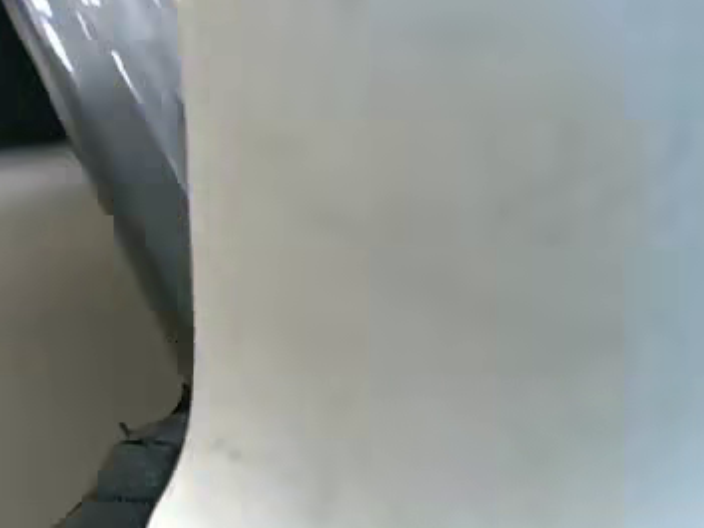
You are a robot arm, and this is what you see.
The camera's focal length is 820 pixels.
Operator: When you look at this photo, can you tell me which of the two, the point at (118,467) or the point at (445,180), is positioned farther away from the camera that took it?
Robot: The point at (118,467).
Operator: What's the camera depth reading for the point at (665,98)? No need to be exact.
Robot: 56 millimeters.
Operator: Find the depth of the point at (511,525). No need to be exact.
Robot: 53 millimeters.
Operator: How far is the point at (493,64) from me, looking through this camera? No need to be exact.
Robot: 55 millimeters.
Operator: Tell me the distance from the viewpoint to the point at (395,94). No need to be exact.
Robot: 56 millimeters.
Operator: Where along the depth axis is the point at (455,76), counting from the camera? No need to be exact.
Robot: 55 millimeters.
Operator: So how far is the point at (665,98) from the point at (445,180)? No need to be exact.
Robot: 16 millimeters.
